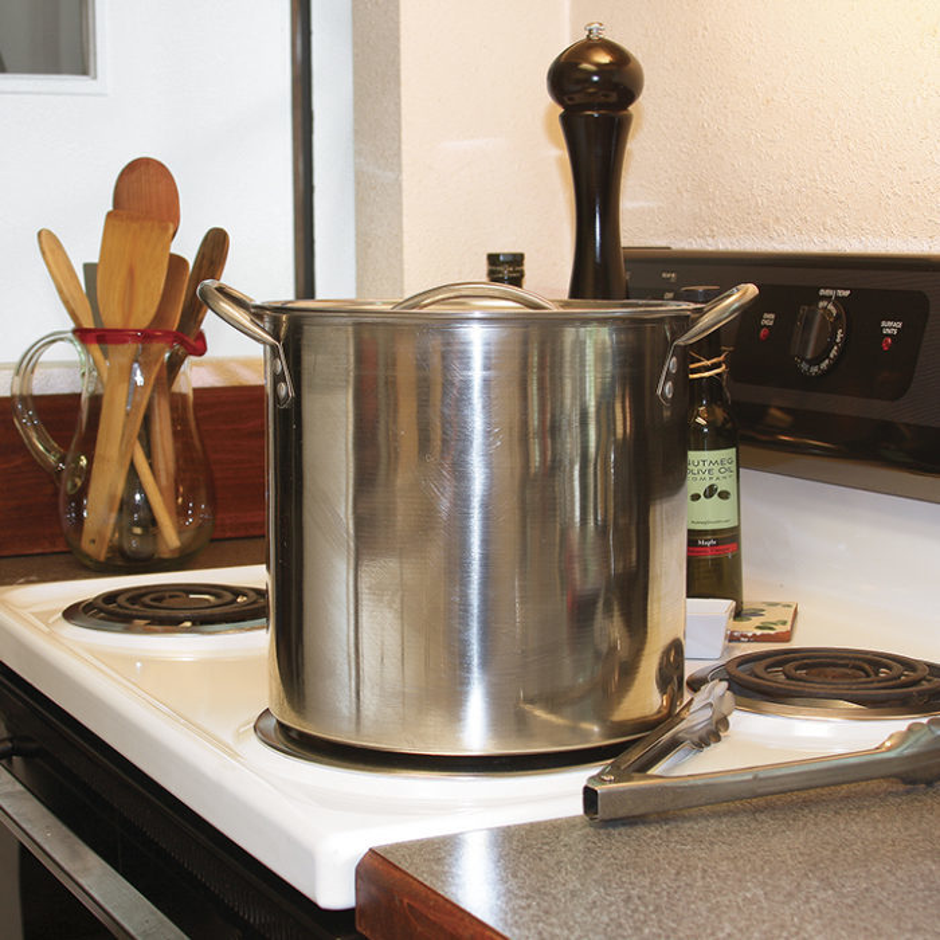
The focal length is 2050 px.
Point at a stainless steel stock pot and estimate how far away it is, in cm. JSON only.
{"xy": [477, 514], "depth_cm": 119.5}
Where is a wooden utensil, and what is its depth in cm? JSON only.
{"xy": [122, 309], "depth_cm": 175.1}
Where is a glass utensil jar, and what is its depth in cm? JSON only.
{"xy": [125, 450], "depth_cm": 174.1}
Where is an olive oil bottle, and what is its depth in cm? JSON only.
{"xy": [713, 480], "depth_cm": 154.4}
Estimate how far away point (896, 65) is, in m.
1.576
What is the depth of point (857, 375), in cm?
153.9
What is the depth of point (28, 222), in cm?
201.6
